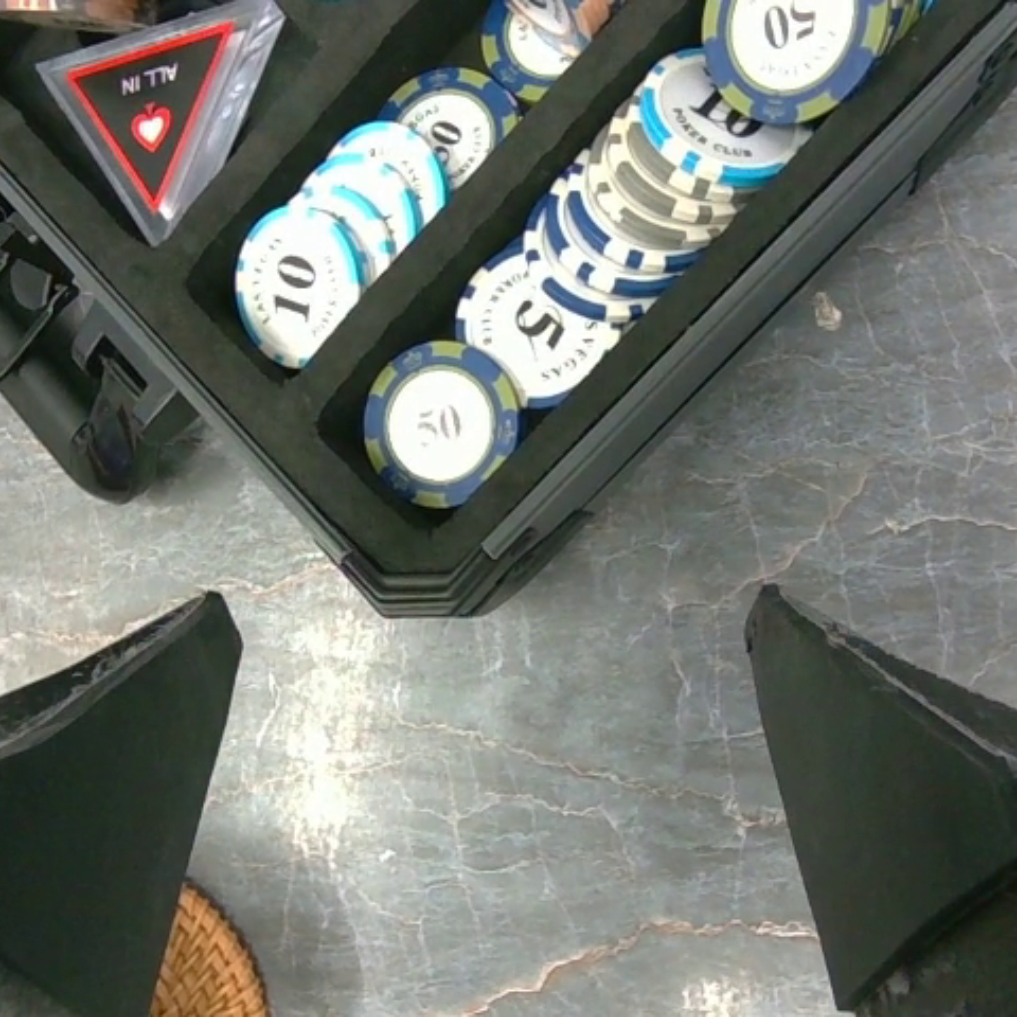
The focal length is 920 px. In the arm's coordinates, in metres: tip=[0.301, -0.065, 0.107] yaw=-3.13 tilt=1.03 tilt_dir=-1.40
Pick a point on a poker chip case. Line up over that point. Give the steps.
Poker chip case: at (90, 316)
Going straight down, the gripper lands at: (584, 618)
Error right in the picture ≈ -0.122 m
Error up in the picture ≈ 0.077 m
Picture right, in the arm's axes = (cos(yaw), sin(yaw)) = (cos(-3.13), sin(-3.13)) = (-1.000, -0.012)
Picture up, in the arm's axes = (-sin(yaw), cos(yaw)) = (0.012, -1.000)
Move = error right * picture right + error up * picture up = -0.122 * (-1.000, -0.012) + 0.077 * (0.012, -1.000) = (0.123, -0.076) m
Target = tip + move = (0.301, -0.065) + (0.123, -0.076) = (0.424, -0.141) m
Length of the move = sqrt(0.123^2 + (-0.076)^2) = 0.145 m
Already lined up (within 0.02 m)? 0.145 >= 0.02, so no
